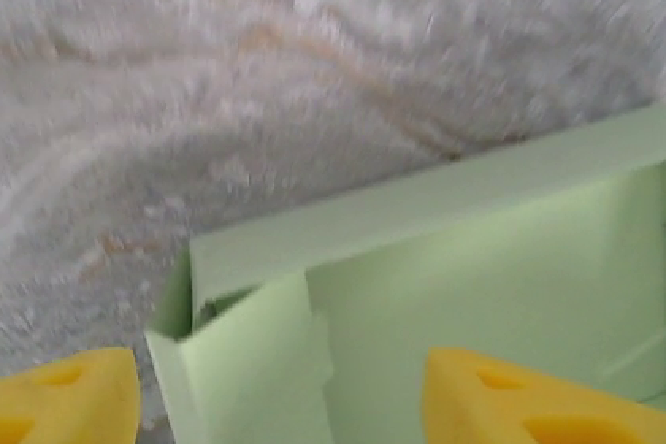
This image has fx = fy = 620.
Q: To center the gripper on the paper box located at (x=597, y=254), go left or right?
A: Right.
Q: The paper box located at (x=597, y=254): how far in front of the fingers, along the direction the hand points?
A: 0.09 m.
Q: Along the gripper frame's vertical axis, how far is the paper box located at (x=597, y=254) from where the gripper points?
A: 0.04 m down.
